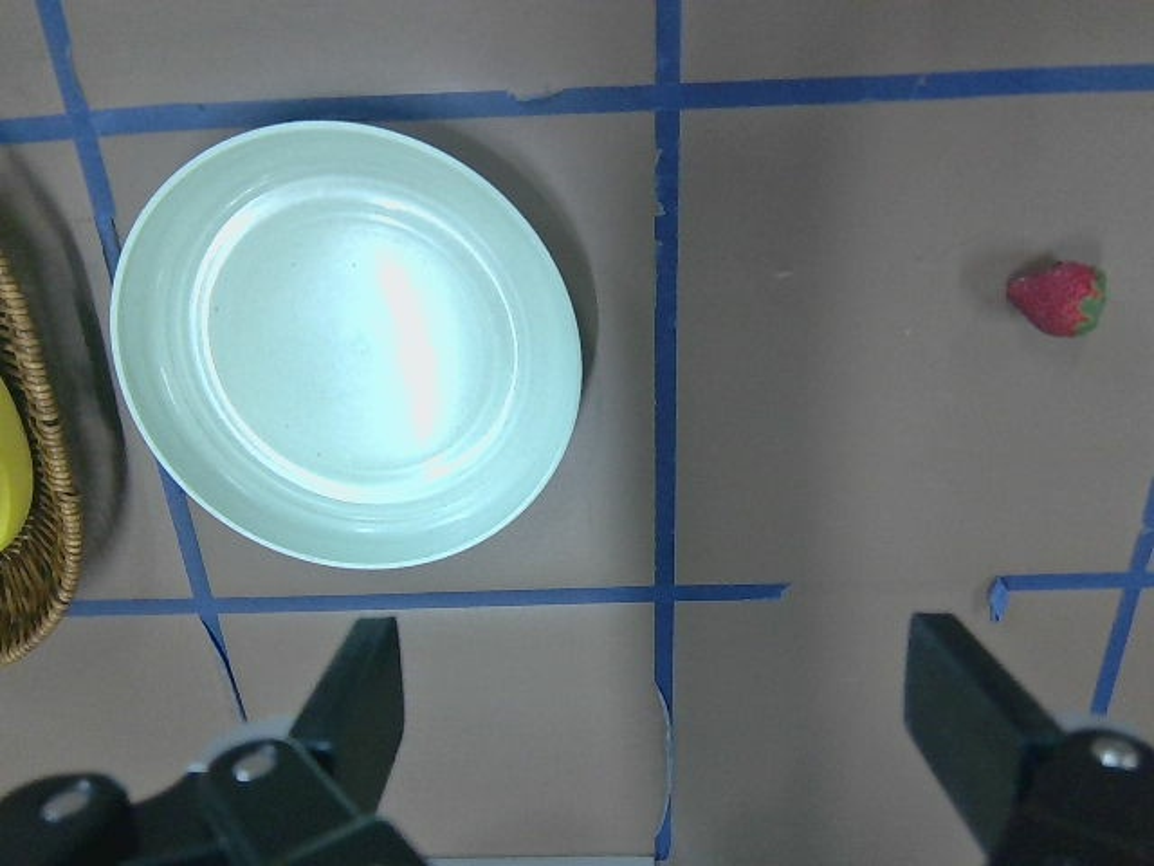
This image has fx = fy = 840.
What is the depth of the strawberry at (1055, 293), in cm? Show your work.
Physical span ≈ 2.9 cm
Endpoints: (1055, 264), (1055, 334)
Span in pixels = 334 − 264 = 70 px
Distance = focal length × physical span ÷ span in pixels = 840 × 2.9 ÷ 70 = 34.8 cm
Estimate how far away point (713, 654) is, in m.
0.446
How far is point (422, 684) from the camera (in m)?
0.456
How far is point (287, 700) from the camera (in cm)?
46.1
